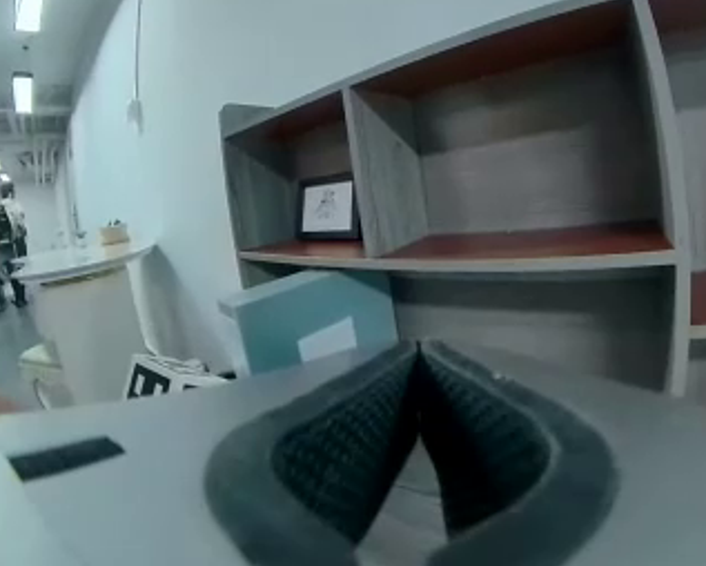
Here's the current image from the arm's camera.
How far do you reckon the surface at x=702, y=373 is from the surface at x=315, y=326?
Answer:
18.9 inches
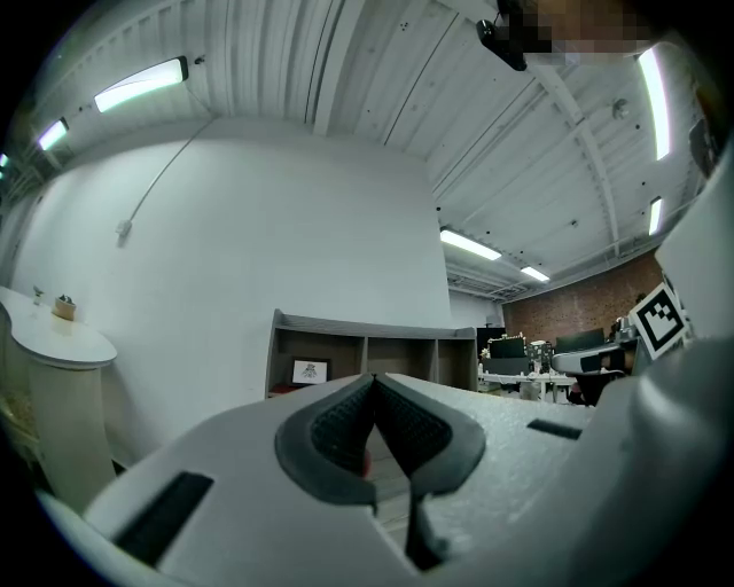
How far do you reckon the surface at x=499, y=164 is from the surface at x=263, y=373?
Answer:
95.1 inches
